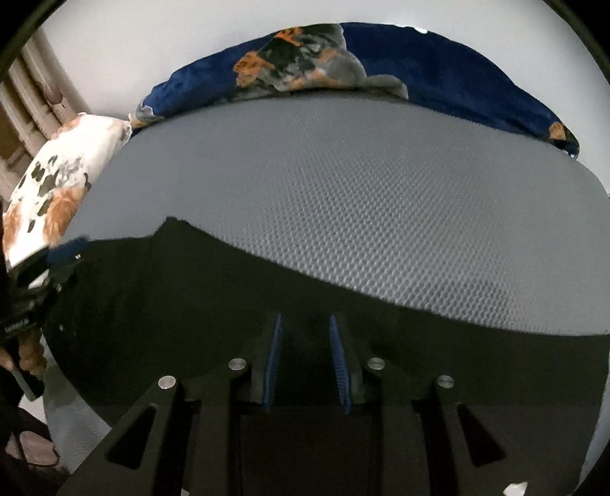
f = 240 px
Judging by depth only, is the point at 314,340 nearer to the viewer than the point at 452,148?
yes
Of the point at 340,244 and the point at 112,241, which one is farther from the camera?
the point at 112,241
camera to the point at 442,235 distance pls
17.6 cm
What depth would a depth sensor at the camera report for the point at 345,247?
18.9 cm
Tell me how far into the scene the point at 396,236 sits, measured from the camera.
18.4 cm
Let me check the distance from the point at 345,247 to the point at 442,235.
8.6 cm
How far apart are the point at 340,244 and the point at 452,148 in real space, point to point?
19.3 cm
